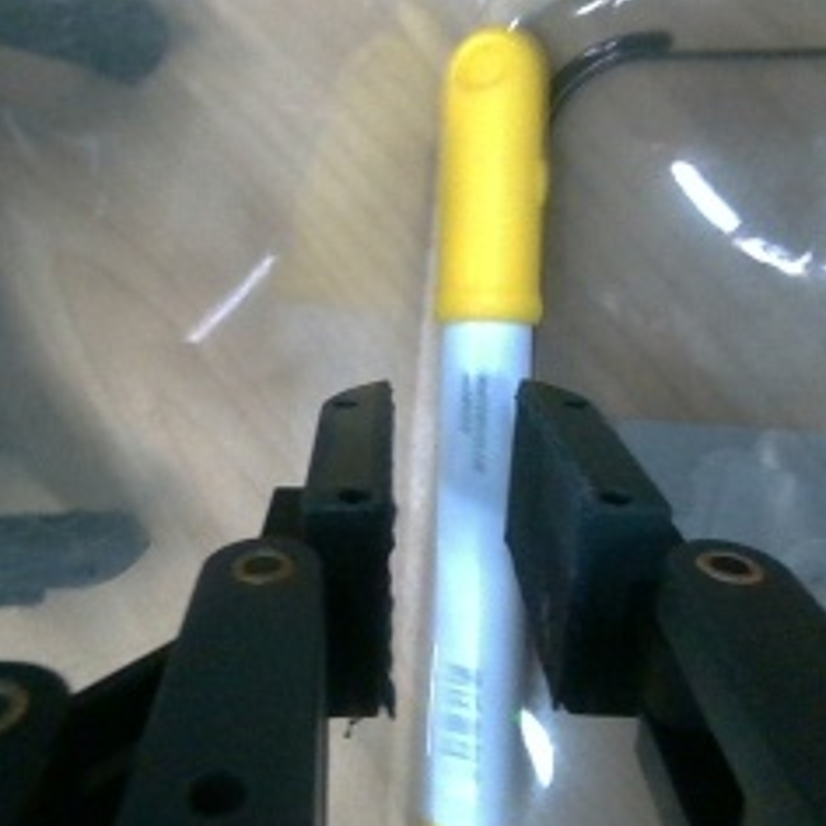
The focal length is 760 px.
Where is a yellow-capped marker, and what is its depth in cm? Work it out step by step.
Pixel: (495, 162)
Edge pixels: (442, 174), (544, 177)
Apparent size = sqrt((544 - 442)^2 + (177 - 174)^2) = 102 px
Actual size: about 1.6 cm
Distance = focal length * actual size / apparent size = 760 * 1.6 / 102 = 11.9 cm
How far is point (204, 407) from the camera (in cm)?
15.8
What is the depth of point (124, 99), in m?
0.160
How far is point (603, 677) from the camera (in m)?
0.078
